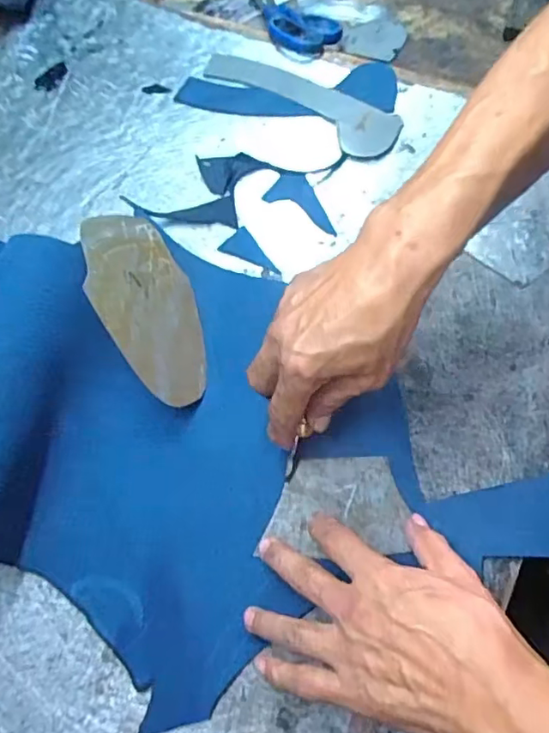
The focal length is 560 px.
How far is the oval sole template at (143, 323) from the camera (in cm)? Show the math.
Endpoints: (89, 218), (198, 401)
Physical size ≈ 15.5 cm
Size in pixels = √((198 − 89)² + (401 − 218)²) = 213 px
Depth = focal length × physical size / size in pixels = 560 × 15.5 / 213 = 40.8 cm
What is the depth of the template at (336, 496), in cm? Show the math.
Endpoints: (274, 511), (409, 511)
Physical size ≈ 9.4 cm
Size in pixels = 409 − 274 = 135 px
Depth = focal length × physical size / size in pixels = 560 × 9.4 / 135 = 39.0 cm
